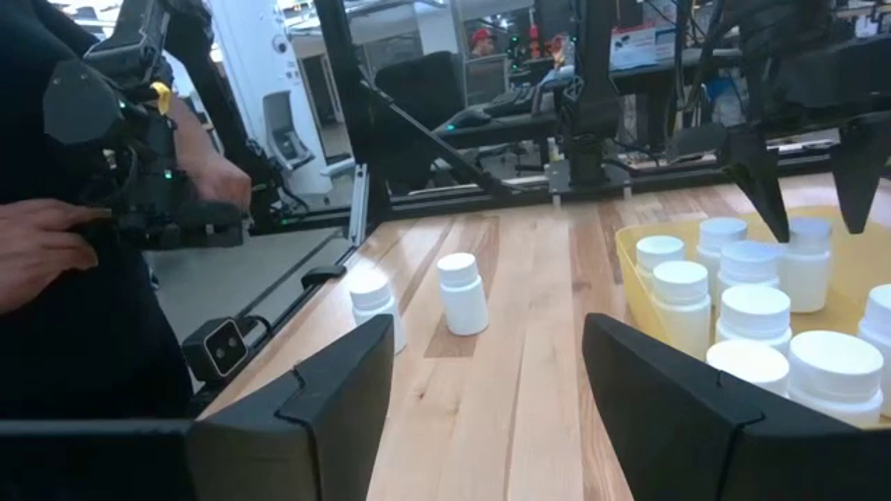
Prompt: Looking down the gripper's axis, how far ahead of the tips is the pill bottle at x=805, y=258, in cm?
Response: approx. 22.4 cm

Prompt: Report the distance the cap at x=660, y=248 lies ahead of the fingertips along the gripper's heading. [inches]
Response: approx. 9.5 in

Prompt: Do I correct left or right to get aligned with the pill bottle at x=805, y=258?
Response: right

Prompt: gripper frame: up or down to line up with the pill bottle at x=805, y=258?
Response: down

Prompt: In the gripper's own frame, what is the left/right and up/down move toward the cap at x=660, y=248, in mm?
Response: right 158 mm / down 67 mm

